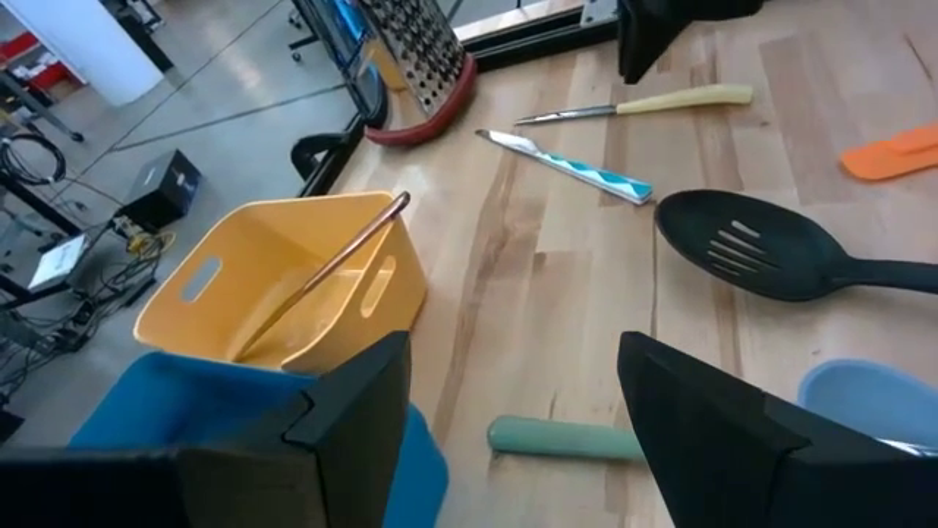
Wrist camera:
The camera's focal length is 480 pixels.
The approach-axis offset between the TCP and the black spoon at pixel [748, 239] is 7in.
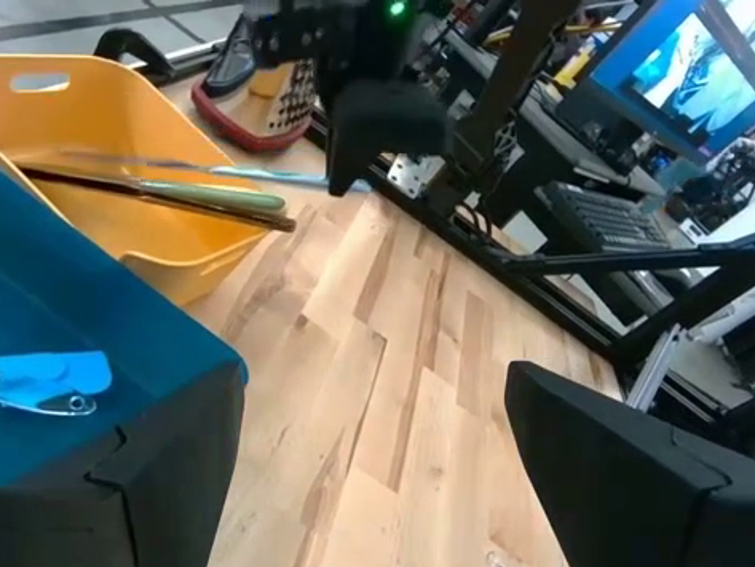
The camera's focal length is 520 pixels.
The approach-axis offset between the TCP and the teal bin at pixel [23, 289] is 8in.
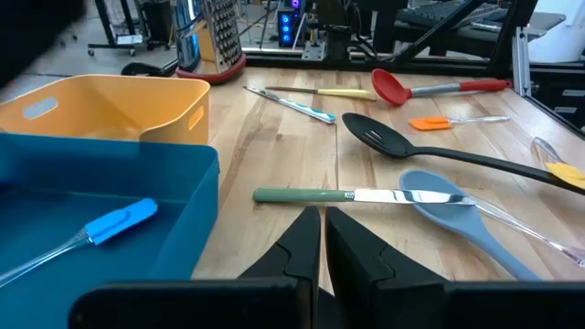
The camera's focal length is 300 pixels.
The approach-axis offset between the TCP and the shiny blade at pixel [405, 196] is 6in.
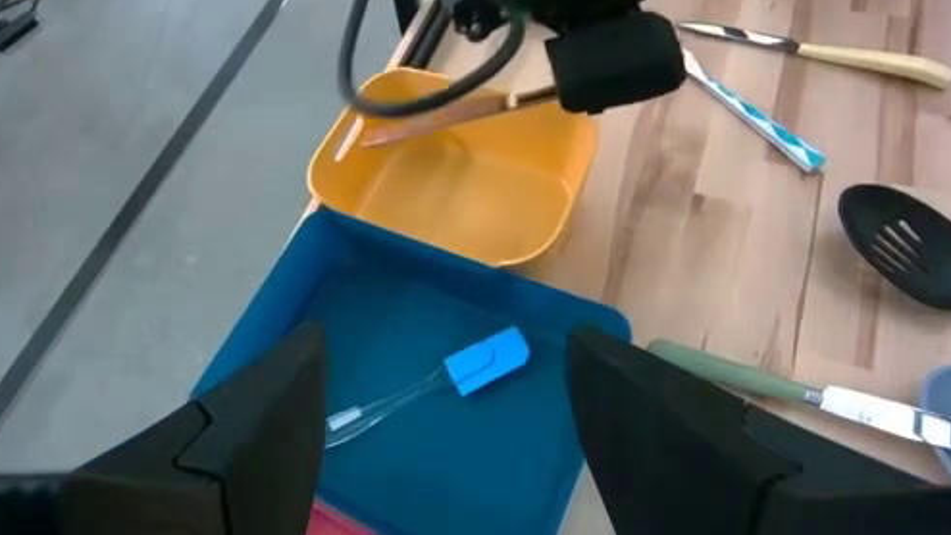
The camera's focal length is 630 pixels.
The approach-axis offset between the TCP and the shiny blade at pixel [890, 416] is 9in.
